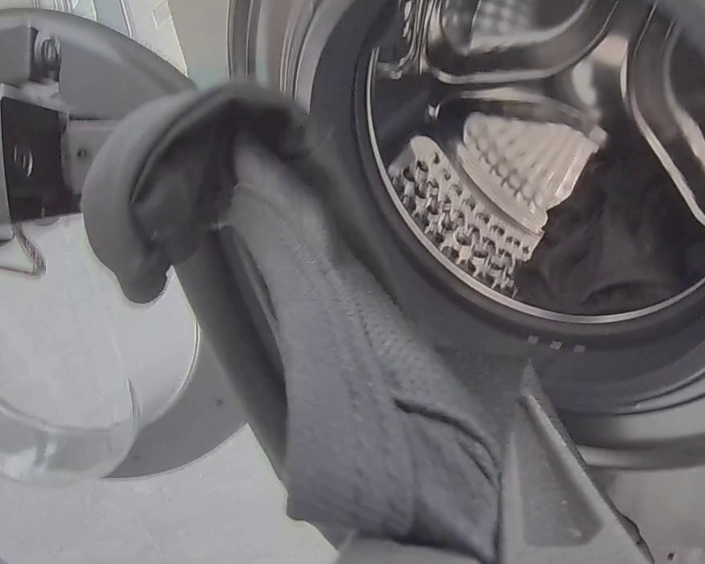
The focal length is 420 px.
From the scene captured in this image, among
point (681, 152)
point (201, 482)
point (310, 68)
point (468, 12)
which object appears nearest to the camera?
point (310, 68)

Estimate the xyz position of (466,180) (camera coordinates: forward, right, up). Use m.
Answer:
(0.575, 0.160, 0.143)

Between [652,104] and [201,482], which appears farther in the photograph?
[201,482]

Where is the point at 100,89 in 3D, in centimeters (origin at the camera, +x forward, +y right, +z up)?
(27.8, -19.3, 12.5)

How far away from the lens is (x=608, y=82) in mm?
348

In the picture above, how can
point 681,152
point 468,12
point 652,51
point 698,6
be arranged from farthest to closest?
point 468,12, point 681,152, point 652,51, point 698,6

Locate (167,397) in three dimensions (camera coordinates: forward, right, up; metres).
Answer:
(0.399, -0.172, -0.110)

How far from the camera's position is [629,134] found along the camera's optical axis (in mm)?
366

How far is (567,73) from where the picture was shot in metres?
0.38

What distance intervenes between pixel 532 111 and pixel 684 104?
184 mm

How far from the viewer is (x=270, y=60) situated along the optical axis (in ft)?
0.93

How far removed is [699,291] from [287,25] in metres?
0.34

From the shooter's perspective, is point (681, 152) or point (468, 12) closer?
point (681, 152)

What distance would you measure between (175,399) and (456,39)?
523 millimetres

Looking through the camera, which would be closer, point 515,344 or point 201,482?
point 515,344

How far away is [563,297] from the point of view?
0.34m

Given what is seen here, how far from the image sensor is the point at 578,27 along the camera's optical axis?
0.34m

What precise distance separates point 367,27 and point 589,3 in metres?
0.27

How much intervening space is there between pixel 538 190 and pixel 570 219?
170 mm

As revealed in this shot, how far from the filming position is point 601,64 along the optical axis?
34.1 centimetres

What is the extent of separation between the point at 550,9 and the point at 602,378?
1.250 ft

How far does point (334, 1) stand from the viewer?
0.20m

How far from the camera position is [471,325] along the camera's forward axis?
36.2 cm
